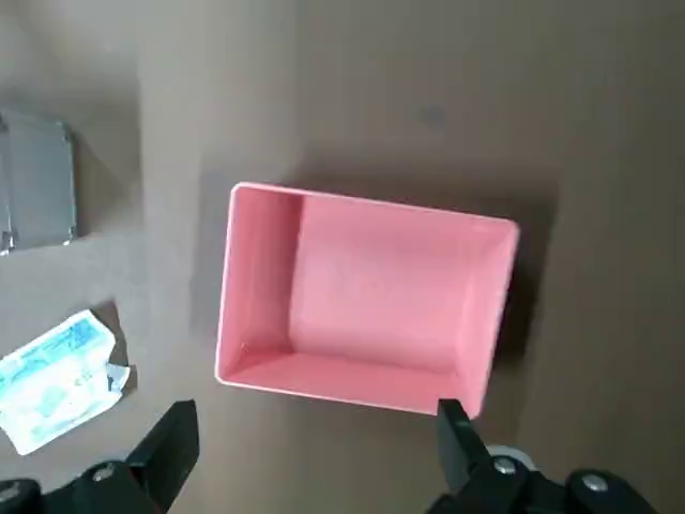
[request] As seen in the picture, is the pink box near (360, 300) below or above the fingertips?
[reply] above
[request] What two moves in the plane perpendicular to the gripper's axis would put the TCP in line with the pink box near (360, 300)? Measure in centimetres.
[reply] 2.9 centimeters to the right and 5.1 centimeters down
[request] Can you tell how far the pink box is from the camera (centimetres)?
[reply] 57.5 centimeters
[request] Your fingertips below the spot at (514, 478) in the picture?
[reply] no
